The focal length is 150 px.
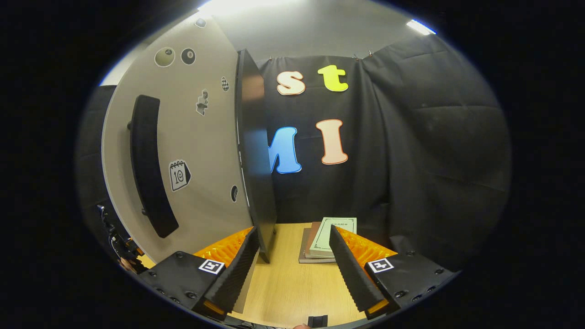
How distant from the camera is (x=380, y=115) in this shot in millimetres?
683

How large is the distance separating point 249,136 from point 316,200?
22.90 inches

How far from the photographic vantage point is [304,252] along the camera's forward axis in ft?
1.710

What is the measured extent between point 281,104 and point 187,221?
849 mm

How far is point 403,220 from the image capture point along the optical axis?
0.598 meters

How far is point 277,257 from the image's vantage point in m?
0.519

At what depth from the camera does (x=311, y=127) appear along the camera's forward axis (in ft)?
2.641

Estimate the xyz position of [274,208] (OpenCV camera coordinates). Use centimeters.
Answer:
(-9.7, 23.8, 73.2)

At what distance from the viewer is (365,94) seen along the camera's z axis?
27.66 inches

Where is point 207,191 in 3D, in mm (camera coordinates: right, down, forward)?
(-155, 48, 227)

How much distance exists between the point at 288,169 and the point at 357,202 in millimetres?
460

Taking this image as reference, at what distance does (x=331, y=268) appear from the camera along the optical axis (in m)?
0.415

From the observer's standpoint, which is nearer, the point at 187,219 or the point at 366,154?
the point at 187,219

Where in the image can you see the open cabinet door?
(201,151)

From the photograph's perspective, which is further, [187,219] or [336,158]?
[336,158]

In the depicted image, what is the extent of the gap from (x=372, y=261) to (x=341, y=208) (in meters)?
0.798

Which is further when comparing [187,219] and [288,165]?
[288,165]

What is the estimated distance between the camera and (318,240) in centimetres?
51.3
